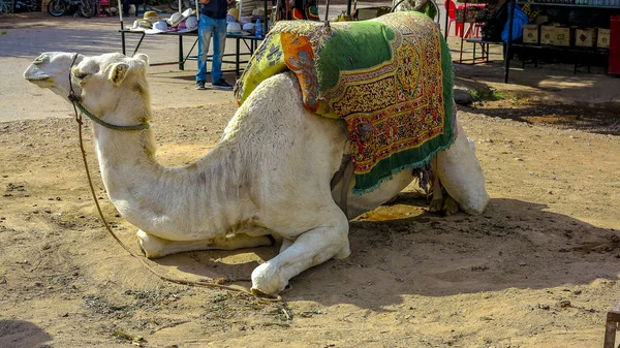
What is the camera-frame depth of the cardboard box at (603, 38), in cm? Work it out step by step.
Opposite edges: (604, 28), (602, 48)
Real span across the line of sight ≈ 34.8 cm
Span in the image = √((604 - 602)² + (48 - 28)²) = 20 px
Focal length ≈ 870 px
Depth = focal length × real span / span in the image = 870 × 34.8 / 20 = 1513.8 cm
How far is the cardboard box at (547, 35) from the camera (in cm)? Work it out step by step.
Opposite edges: (546, 25), (546, 44)
Real span across the line of sight ≈ 34.8 cm
Span in the image = 44 - 25 = 19 px
Depth = focal length × real span / span in the image = 870 × 34.8 / 19 = 1593.5 cm
